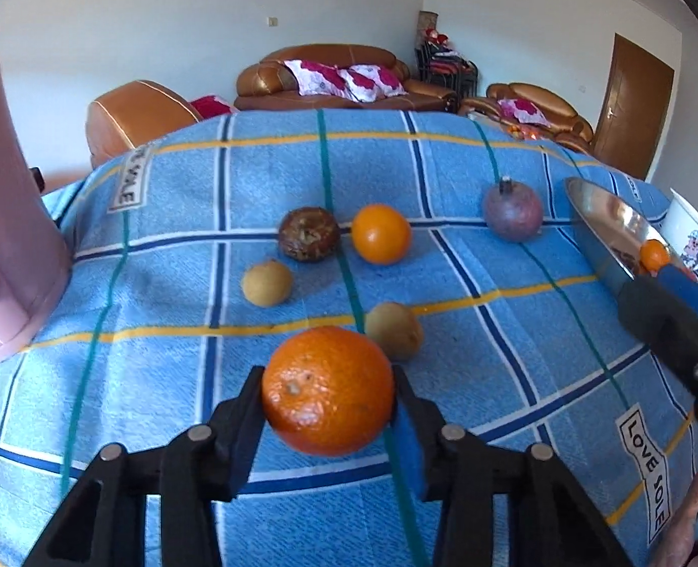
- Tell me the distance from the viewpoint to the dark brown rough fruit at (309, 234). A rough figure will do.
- The dark brown rough fruit at (309, 234) is at a depth of 0.19 metres.
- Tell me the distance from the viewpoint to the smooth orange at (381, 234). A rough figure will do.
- The smooth orange at (381, 234) is at a depth of 0.18 metres.
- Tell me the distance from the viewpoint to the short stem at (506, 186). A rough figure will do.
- The short stem at (506, 186) is at a depth of 0.20 metres.
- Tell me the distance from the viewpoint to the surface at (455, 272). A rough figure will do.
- The surface at (455, 272) is at a depth of 0.20 metres.
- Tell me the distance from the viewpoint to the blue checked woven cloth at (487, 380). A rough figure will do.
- The blue checked woven cloth at (487, 380) is at a depth of 0.14 metres.
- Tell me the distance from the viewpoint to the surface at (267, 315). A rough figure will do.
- The surface at (267, 315) is at a depth of 0.16 metres.
